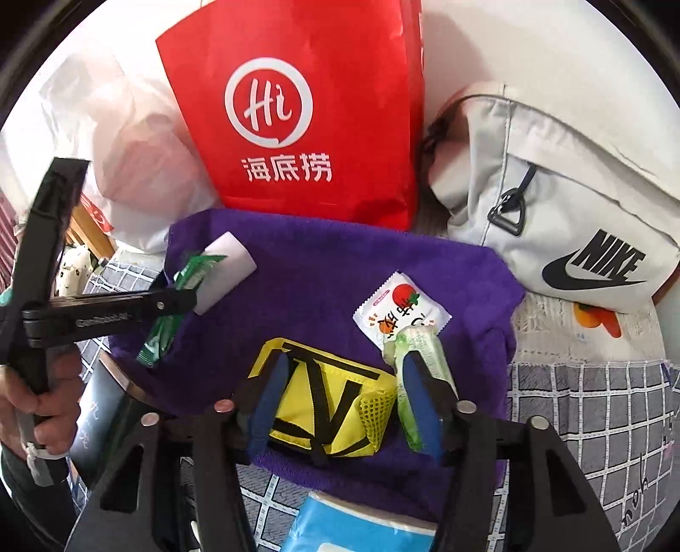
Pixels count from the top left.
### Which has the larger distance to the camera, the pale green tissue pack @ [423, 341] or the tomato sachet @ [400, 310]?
the tomato sachet

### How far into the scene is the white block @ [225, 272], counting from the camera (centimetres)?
23.2 cm

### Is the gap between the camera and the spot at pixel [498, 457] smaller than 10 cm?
yes

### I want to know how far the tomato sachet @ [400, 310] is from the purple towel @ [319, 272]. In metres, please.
0.087 m

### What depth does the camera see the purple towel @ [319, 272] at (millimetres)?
249 mm

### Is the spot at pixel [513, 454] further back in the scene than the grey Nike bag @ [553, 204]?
no

